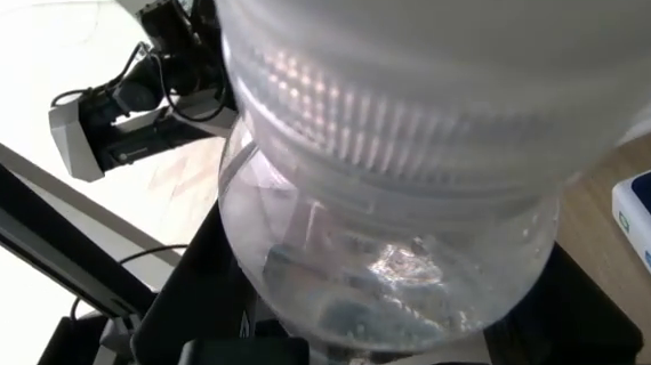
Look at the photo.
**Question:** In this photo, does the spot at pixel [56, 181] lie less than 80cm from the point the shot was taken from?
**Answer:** No.

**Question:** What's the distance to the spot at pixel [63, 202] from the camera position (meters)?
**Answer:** Approximately 1.334m.

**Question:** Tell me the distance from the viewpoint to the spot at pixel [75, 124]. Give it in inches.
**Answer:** Approximately 20.9in.

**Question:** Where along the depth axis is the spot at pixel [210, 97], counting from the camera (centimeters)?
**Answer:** Approximately 51.6cm.

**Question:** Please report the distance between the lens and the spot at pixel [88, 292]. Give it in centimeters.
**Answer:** Approximately 31.6cm.

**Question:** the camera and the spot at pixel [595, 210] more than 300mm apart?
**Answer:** Yes.

